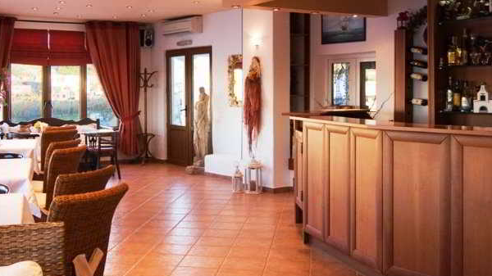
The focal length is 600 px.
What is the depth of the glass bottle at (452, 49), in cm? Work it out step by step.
Edge pixels: (451, 36), (452, 65)
True size ~ 27.5 cm
Size in the image = sqrt((452 - 451)**2 + (65 - 36)**2) = 29 px
Depth = focal length * true size / size in the image = 600 * 27.5 / 29 = 569.0 cm
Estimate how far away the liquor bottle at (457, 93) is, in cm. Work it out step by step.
Edge pixels: (458, 79), (457, 111)
True size ~ 30.0 cm
Size in the image = sqrt((458 - 457)**2 + (111 - 79)**2) = 32 px
Depth = focal length * true size / size in the image = 600 * 30.0 / 32 = 562.5 cm
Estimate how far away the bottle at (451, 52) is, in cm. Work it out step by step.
Edge pixels: (452, 36), (452, 65)
True size ~ 27.5 cm
Size in the image = 65 - 36 = 29 px
Depth = focal length * true size / size in the image = 600 * 27.5 / 29 = 569.0 cm
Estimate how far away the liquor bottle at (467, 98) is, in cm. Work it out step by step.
Edge pixels: (466, 81), (465, 112)
True size ~ 29.3 cm
Size in the image = sqrt((466 - 465)**2 + (112 - 81)**2) = 31 px
Depth = focal length * true size / size in the image = 600 * 29.3 / 31 = 567.1 cm
